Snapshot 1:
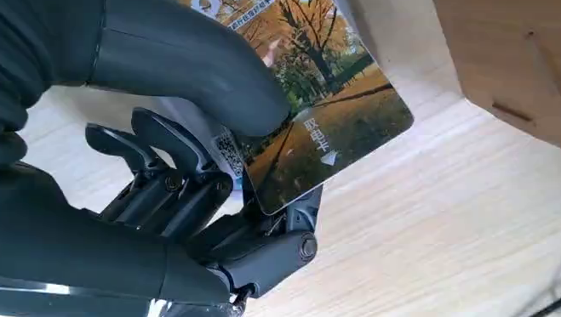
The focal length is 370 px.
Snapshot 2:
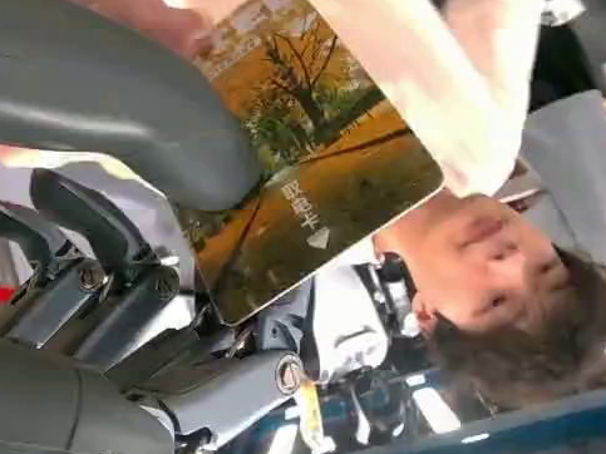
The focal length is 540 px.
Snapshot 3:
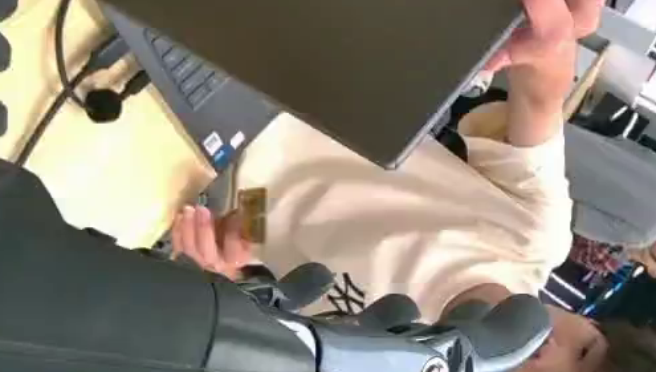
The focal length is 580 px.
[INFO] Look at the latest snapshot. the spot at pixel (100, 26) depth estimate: 40.0 cm.
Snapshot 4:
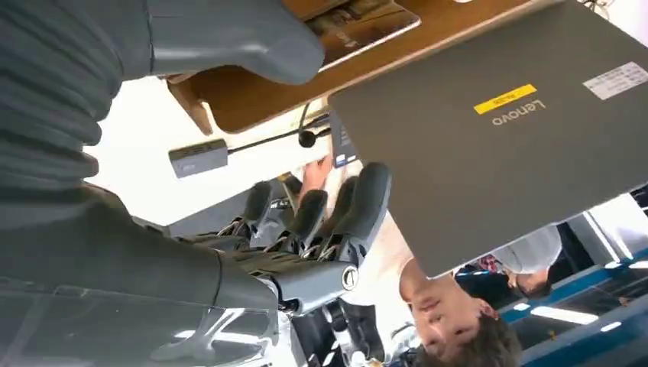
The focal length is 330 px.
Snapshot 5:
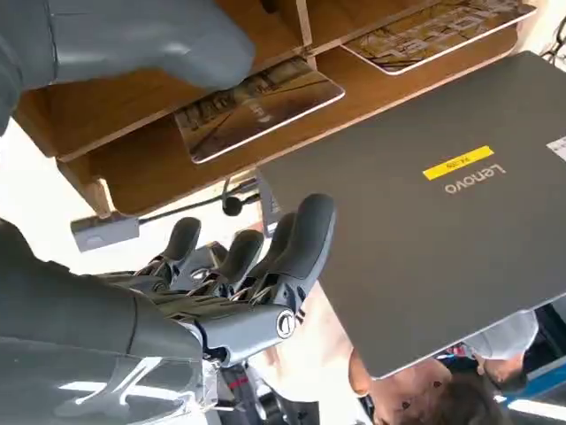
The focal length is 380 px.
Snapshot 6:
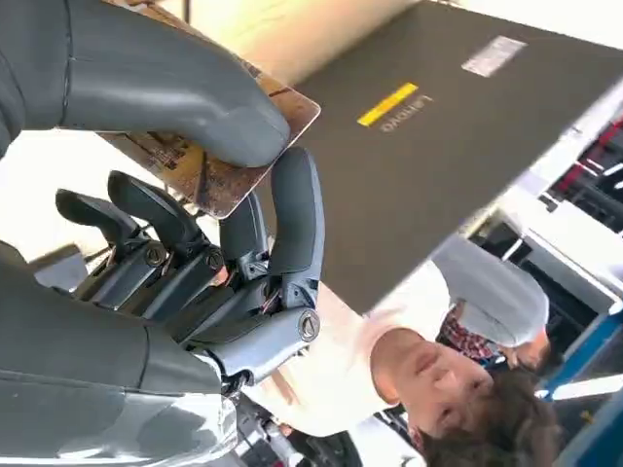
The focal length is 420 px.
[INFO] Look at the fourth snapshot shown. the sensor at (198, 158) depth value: 41.9 cm.
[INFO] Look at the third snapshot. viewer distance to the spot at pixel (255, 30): 32.2 cm.
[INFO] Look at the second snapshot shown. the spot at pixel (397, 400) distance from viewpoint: 201.3 cm.
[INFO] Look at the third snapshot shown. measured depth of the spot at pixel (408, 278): 72.9 cm.
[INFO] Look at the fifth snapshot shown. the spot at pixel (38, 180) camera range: 29.9 cm.
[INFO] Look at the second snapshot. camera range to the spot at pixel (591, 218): 201.1 cm.
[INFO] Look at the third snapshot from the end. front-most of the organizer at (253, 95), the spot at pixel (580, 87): The organizer at (253, 95).
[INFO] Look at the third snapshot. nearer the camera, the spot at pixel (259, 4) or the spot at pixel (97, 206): The spot at pixel (259, 4).
